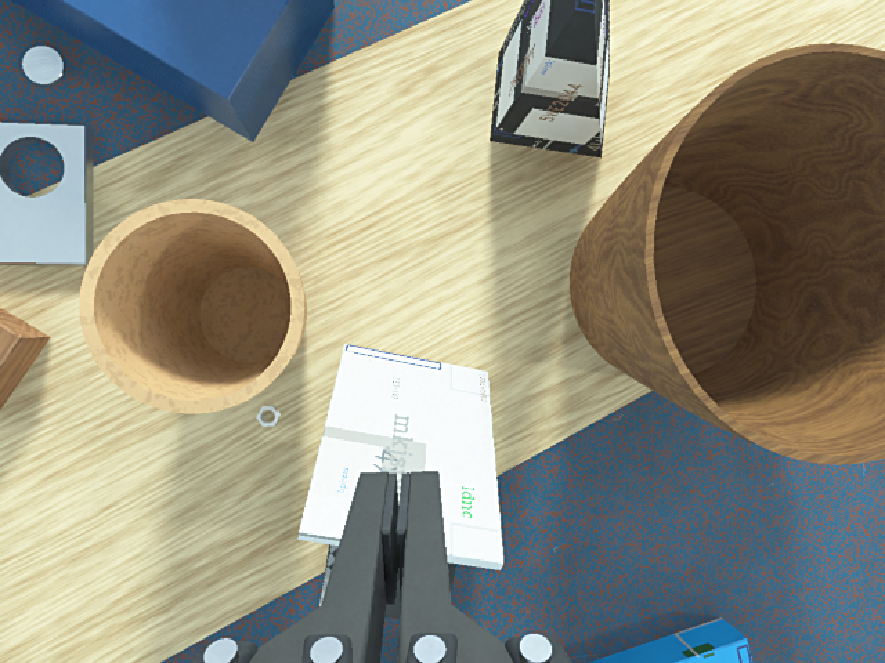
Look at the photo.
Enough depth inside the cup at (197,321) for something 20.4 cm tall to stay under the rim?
No.
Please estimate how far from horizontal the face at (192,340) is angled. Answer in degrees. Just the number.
84
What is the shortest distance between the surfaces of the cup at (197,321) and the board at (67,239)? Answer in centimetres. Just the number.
4.9
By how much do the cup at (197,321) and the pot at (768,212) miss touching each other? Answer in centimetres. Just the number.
11.5
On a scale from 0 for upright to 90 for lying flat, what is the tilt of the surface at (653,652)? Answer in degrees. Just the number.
0
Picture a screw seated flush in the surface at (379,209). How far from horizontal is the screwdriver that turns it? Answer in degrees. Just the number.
90
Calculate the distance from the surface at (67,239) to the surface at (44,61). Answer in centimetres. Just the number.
8.8
